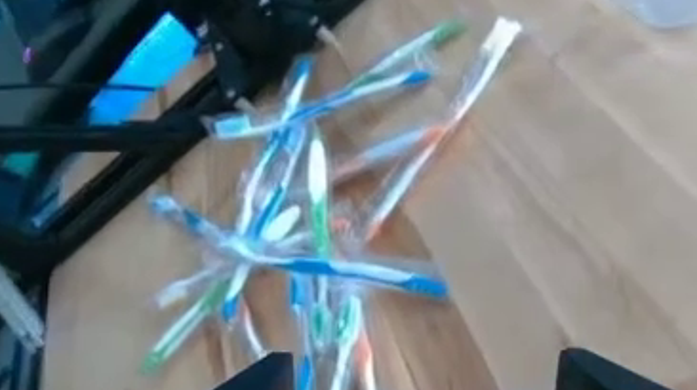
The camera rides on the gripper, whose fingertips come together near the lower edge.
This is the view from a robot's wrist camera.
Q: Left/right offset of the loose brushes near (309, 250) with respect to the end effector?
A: 59 millimeters to the left
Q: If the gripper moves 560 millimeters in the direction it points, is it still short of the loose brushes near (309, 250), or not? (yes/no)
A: no
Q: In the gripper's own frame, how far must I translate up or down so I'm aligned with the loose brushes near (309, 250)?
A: 86 millimeters down
